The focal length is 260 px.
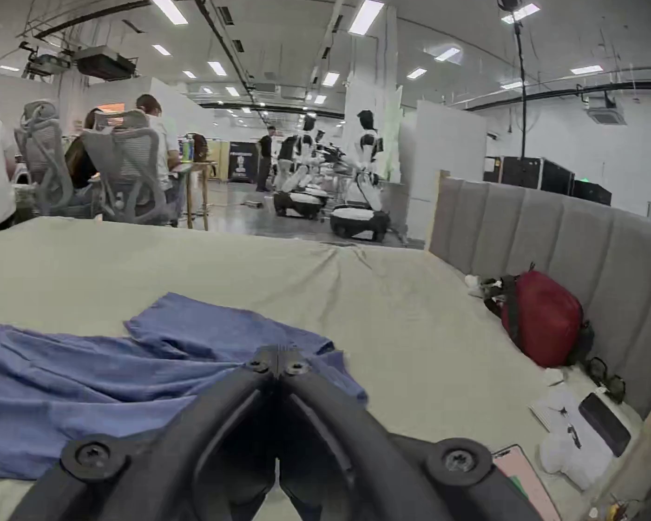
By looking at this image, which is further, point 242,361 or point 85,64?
point 85,64

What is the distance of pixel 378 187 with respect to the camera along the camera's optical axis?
124.53 inches

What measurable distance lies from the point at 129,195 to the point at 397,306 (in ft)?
4.737

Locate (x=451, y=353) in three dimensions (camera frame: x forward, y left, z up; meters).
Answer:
(0.488, -0.259, -0.191)

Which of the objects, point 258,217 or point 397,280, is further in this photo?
point 258,217

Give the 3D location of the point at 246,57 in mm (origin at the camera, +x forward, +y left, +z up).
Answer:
(6166, 2182, 6153)

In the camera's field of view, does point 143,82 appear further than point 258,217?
Yes

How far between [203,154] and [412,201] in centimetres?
239.1

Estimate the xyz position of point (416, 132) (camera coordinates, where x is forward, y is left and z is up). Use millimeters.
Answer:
(2806, -1132, 1476)

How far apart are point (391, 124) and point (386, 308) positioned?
11.779 ft

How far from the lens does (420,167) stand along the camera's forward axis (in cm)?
294.7

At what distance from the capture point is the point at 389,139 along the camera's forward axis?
11.570ft

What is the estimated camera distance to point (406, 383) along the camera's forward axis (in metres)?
0.403

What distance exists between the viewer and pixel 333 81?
618.6cm

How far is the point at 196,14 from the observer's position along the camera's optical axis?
12.364ft

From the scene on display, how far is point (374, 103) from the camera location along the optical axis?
5.314 metres

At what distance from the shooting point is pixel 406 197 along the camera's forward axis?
319.8 centimetres

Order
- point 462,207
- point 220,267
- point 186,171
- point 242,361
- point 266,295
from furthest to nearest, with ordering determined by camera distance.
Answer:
point 186,171, point 462,207, point 220,267, point 266,295, point 242,361

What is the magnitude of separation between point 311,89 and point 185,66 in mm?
3957

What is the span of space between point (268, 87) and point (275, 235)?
649.1cm

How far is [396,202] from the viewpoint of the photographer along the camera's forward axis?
11.749ft

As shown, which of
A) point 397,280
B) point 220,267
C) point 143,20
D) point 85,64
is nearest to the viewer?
point 220,267

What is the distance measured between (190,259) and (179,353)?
1.456 ft
